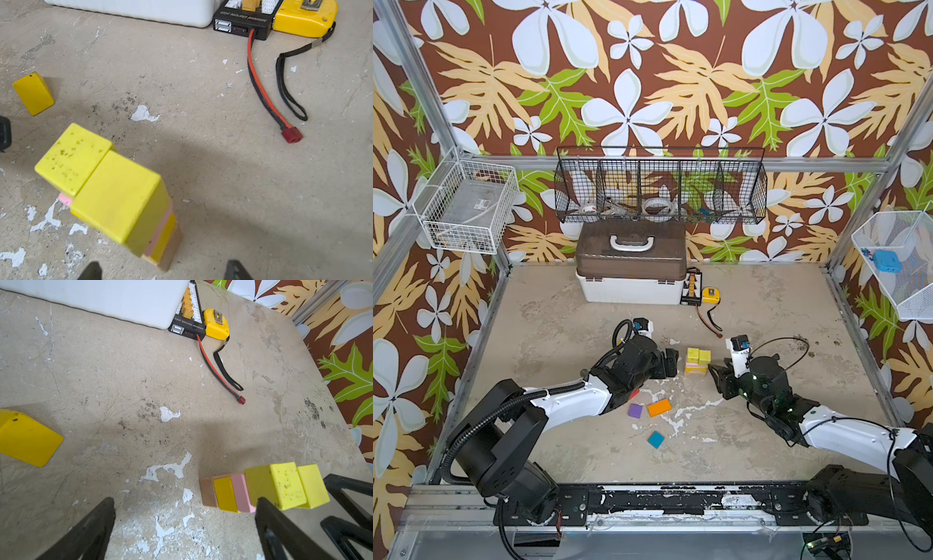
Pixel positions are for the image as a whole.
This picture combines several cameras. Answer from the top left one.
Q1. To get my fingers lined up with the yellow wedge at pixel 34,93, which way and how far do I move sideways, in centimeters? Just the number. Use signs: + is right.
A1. -14.7

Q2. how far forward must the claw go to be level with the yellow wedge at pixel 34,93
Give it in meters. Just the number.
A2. 0.222

